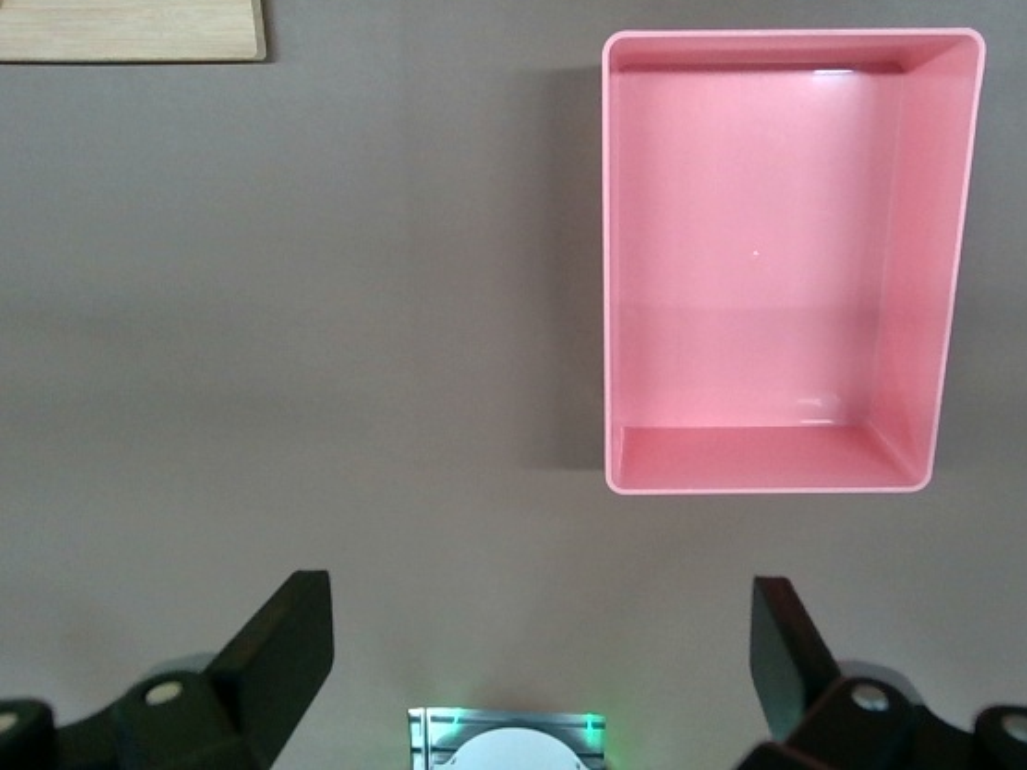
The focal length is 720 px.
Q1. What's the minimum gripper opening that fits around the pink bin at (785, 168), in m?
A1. Approximately 0.254 meters.

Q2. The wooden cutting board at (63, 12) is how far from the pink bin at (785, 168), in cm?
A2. The distance is about 55.5 centimeters.

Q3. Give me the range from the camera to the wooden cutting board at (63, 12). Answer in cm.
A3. Its depth is about 52.5 centimeters.

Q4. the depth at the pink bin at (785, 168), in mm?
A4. Approximately 558 millimeters.

